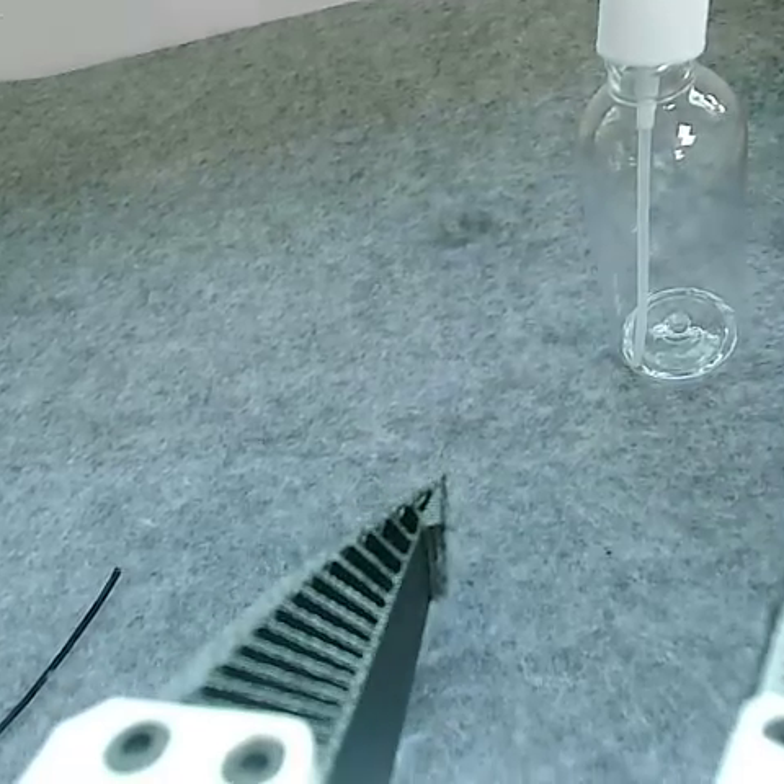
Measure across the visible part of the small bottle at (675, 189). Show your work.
Physical span ≈ 3.9 cm
Endpoints: (584, 190), (744, 189)
Span in the image = sqrt((744 - 584)^2 + (190 - 189)^2) = 160 px
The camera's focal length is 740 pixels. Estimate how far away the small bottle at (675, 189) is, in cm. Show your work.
Depth = focal length * physical span / span in the image = 740 * 3.9 / 160 = 18.0 cm
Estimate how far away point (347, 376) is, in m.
0.274
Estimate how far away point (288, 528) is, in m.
0.246
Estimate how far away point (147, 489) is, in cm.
27.2
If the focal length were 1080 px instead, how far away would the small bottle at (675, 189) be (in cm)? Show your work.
Depth = focal length * physical span / span in the image = 1080 * 3.9 / 160 = 26.3 cm
